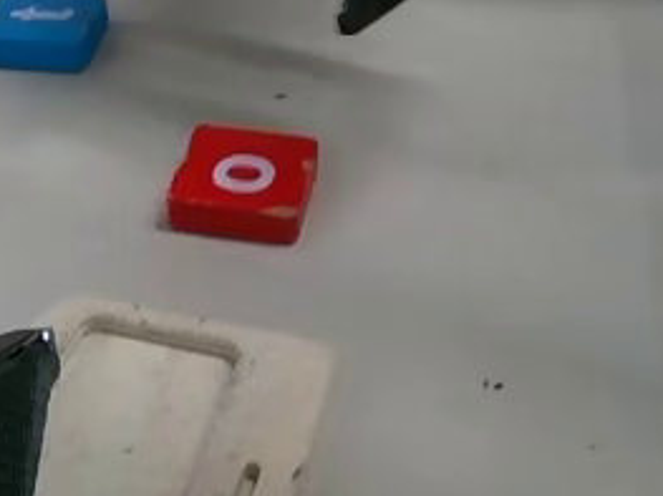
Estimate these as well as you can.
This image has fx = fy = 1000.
Looking through the camera, the spot at (81,79) is about 27.3 cm away.
Comparing the spot at (386,376) with the spot at (366,119), the nearer to the camera is the spot at (386,376).
The straight-line distance between the spot at (543,89) and the spot at (455,363) is 11.3 cm.
The estimated depth of the spot at (455,363) from the camera is 20.0 cm.
The depth of the spot at (419,419) is 18.8 cm.
From the viewpoint of this photo, the spot at (255,182) is 22.8 cm away.
The vector from the spot at (255,182) to the spot at (366,119) has a length of 5.0 cm.
